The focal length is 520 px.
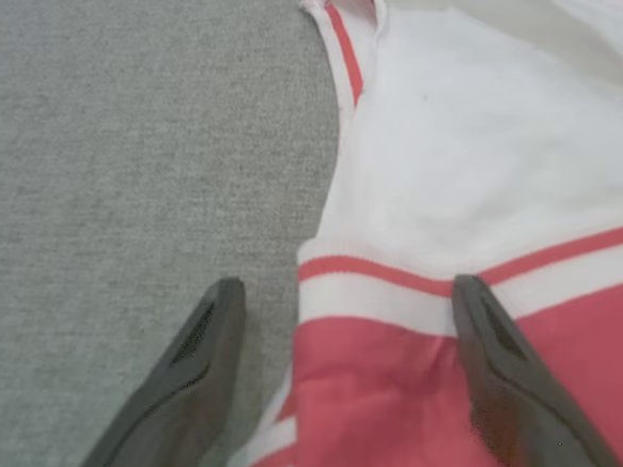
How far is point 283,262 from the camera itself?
0.11m

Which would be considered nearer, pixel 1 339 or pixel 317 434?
pixel 317 434

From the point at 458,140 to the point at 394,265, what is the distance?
0.04m

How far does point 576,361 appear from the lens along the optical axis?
8.5 centimetres

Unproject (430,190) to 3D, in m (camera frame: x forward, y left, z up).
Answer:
(0.114, -0.026, 0.009)

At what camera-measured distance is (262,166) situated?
0.13m

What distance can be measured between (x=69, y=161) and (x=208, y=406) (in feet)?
0.29

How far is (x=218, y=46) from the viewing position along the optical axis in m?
0.17

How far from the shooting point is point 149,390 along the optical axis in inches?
3.05

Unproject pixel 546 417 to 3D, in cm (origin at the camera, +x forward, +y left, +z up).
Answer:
(6.9, -3.3, -2.6)

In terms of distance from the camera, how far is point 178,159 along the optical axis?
13.6 cm

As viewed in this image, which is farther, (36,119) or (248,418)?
(36,119)

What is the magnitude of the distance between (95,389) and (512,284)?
3.21 inches

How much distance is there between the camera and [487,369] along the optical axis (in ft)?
0.26

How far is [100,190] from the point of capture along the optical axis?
0.13 metres

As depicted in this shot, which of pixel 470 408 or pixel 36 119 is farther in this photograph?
pixel 36 119

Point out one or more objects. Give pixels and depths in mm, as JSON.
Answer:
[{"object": "sleeve hem", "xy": [360, 291], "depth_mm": 97}]
